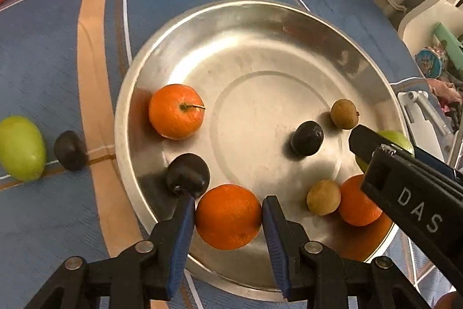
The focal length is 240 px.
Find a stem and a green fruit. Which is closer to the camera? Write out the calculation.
Stem: pixel (185, 106), depth ≈ 14.5 cm
Green fruit: pixel (20, 147), depth ≈ 11.3 cm
Comparison: 11.3 < 14.5
Closer: green fruit
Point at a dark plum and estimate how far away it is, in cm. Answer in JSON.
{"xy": [70, 149], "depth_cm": 13.1}
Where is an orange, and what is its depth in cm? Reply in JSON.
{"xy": [228, 217], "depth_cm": 10.8}
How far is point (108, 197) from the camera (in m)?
0.145
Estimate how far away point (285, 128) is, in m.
0.189
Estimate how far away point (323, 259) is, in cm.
6.6
